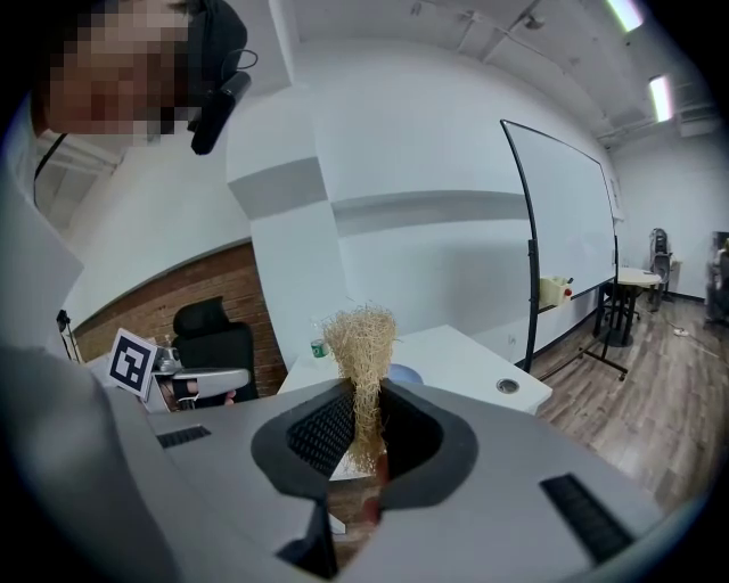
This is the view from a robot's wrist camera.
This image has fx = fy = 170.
1. does pixel (441, 415) sit further than 26 mm away from the lens
(yes/no)
yes
2. How distant is pixel (293, 323) from the sponge seen at (359, 342)?
Roughly 838 mm in a straight line.
3. Which is further into the scene, pixel (463, 203) or the sponge seen at (359, 342)?
The farther one is pixel (463, 203).
4. Relative to the camera, is pixel (327, 288) nearer than pixel (317, 408)? (yes/no)
no
5. Quick sanity check: pixel (218, 334) more than 430 mm out from the camera? (yes/no)
yes
6. How far from pixel (218, 334) is pixel (365, 276)?
Close to 880 mm.
7. Between pixel (365, 276) and pixel (293, 323), which is nearer the lens?
Pixel (293, 323) is nearer the lens.
